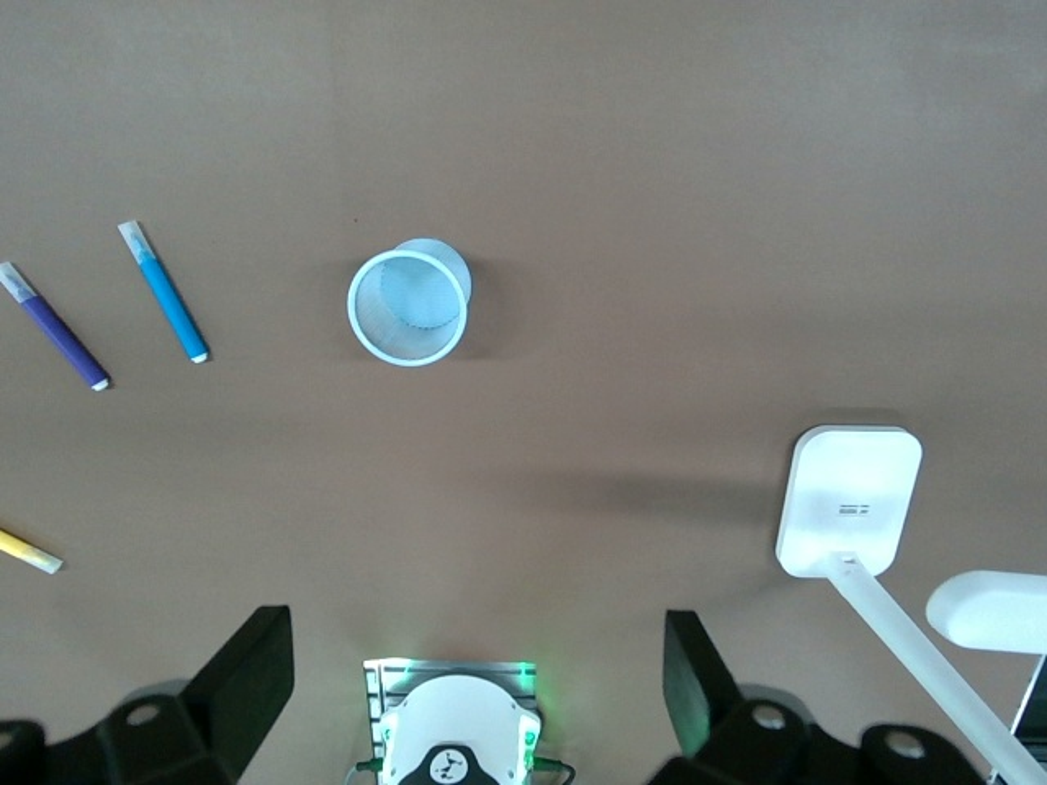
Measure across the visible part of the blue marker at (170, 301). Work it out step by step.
Actual size: about 13.3 cm
Edge pixels: (127, 222), (202, 360)
Apparent size = sqrt((202 - 127)^2 + (360 - 222)^2) = 157 px
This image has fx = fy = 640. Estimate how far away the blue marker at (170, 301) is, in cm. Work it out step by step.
Depth = focal length * actual size / apparent size = 640 * 13.3 / 157 = 54.2 cm
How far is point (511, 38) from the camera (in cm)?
49.9
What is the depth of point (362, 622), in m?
0.706
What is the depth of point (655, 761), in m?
0.779
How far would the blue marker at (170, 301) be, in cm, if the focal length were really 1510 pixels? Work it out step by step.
Depth = focal length * actual size / apparent size = 1510 * 13.3 / 157 = 127.9 cm
